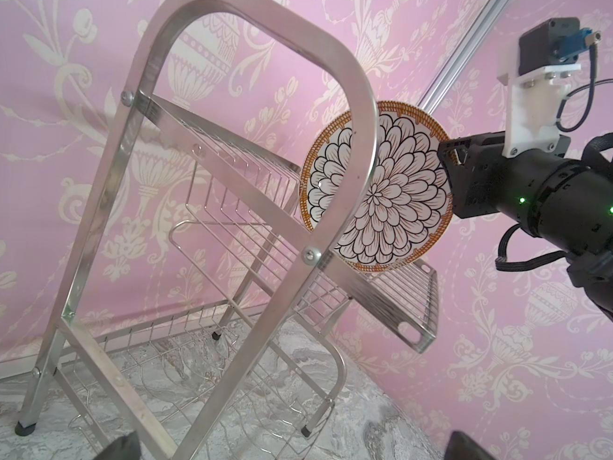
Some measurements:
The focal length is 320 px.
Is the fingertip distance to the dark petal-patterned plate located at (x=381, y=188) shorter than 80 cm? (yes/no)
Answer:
yes
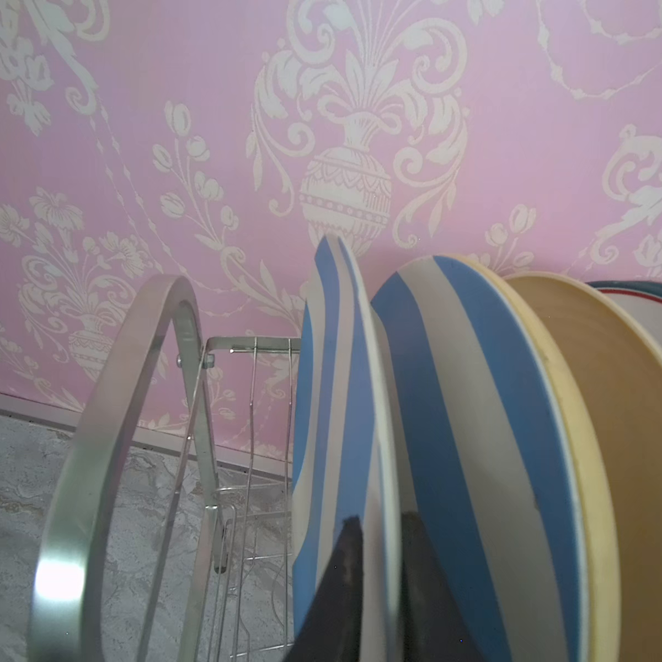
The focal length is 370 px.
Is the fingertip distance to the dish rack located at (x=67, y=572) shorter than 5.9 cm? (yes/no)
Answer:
no
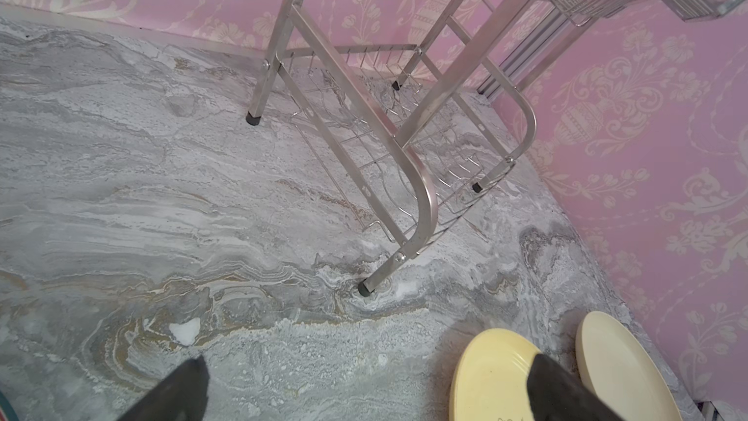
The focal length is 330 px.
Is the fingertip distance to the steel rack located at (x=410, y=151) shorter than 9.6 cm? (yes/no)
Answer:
no
